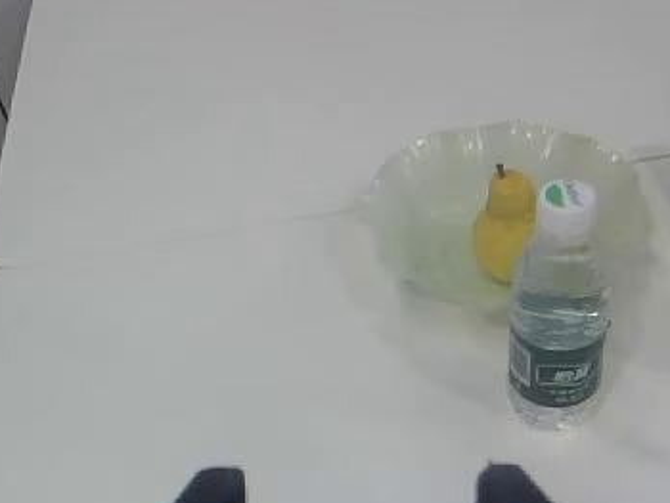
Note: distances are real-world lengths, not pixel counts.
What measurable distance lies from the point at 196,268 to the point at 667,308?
0.37m

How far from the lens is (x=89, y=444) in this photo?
65.0 cm

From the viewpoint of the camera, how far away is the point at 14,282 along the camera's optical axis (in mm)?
791

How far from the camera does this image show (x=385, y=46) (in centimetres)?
102.2

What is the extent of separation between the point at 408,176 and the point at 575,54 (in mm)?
303

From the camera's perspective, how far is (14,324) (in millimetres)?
750

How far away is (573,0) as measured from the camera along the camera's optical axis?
41.46 inches

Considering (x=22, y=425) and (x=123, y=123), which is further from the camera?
(x=123, y=123)

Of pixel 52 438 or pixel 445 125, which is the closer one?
pixel 52 438

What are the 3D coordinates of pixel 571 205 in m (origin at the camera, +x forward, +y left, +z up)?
(0.510, -0.128, 0.025)

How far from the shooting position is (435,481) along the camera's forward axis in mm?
596

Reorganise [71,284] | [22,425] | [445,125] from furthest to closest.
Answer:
[445,125] → [71,284] → [22,425]

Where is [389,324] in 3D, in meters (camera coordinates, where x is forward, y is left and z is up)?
(0.706, -0.041, -0.055)

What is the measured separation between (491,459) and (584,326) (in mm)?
113

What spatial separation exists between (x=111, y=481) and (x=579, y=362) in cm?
31.3

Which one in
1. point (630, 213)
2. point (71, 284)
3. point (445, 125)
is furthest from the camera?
point (445, 125)

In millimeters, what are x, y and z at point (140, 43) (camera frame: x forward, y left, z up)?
(1087, 221, 237)

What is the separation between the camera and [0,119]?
4.581 feet

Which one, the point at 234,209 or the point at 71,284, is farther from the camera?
the point at 234,209

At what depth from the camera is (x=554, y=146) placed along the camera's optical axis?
78.2 cm

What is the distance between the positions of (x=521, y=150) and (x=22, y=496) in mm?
470

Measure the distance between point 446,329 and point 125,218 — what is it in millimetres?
319

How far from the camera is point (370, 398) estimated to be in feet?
2.15
